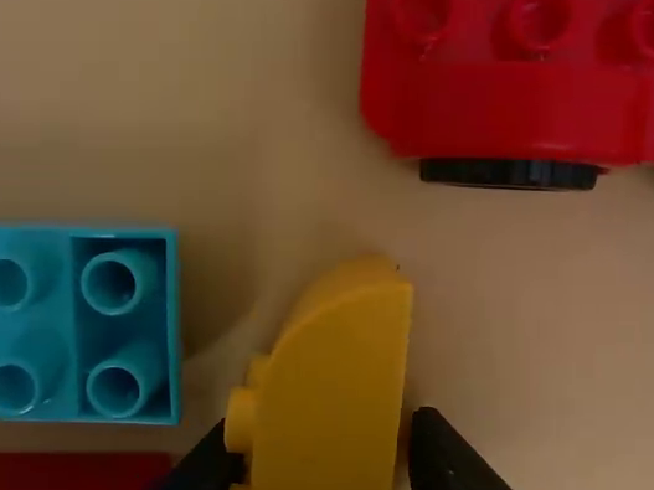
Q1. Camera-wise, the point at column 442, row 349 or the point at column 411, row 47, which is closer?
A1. The point at column 411, row 47

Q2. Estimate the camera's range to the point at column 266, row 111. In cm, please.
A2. Roughly 9.3 centimetres

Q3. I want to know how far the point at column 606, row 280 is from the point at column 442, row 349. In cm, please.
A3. Roughly 3.5 centimetres

